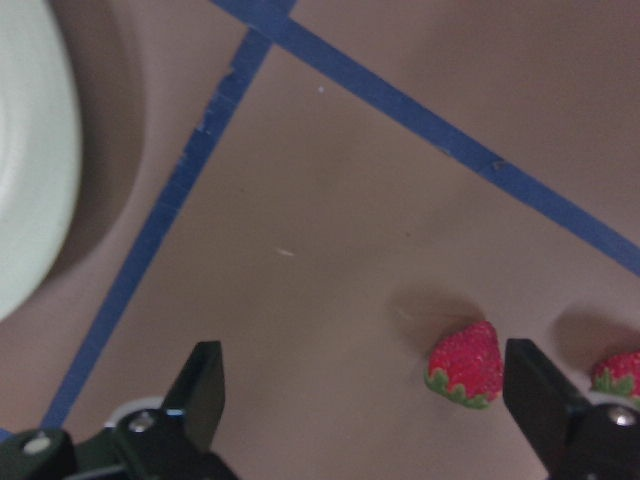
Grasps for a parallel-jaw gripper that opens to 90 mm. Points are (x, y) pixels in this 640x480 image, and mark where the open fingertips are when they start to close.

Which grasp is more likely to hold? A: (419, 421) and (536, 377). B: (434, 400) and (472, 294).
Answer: B

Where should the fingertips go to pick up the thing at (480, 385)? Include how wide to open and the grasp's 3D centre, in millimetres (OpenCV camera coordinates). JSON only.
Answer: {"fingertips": [[395, 371], [519, 327]], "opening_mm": 57, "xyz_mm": [56, 49, 204]}

